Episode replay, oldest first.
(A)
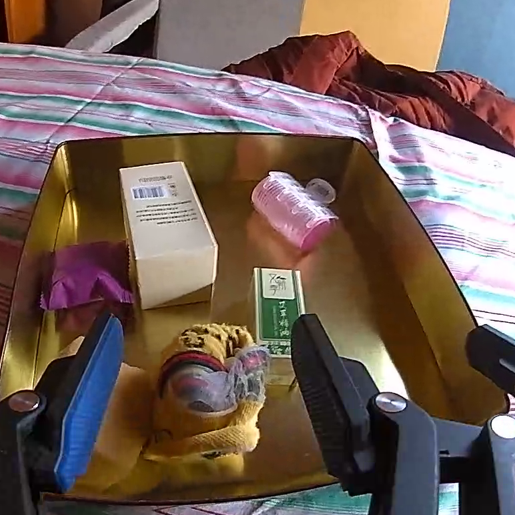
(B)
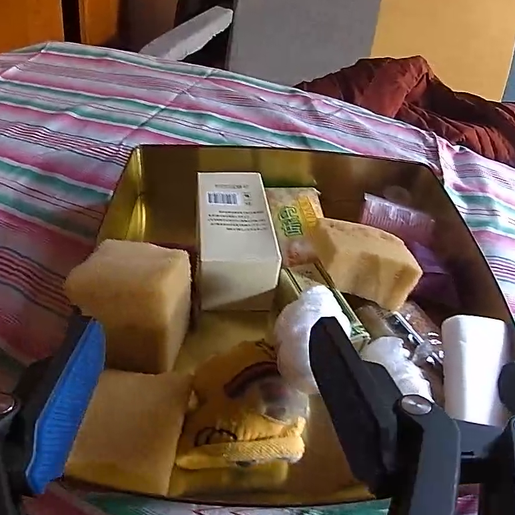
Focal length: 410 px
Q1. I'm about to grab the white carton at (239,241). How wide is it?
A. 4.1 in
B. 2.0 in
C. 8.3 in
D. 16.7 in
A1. B.

